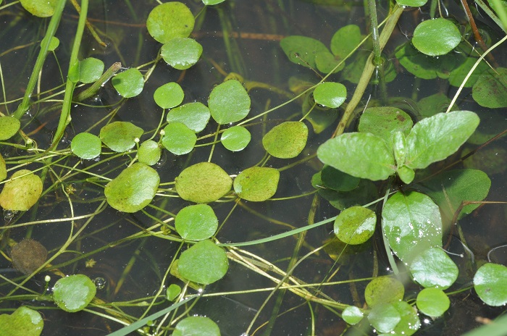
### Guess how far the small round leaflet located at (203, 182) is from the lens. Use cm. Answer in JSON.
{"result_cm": 30.4}

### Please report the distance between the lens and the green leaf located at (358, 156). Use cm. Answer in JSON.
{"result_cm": 27.9}

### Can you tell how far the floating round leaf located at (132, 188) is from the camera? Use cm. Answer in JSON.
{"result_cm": 30.3}

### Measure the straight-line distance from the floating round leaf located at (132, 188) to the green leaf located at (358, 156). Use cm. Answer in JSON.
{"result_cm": 9.0}

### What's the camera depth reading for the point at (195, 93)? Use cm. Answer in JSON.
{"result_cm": 33.1}

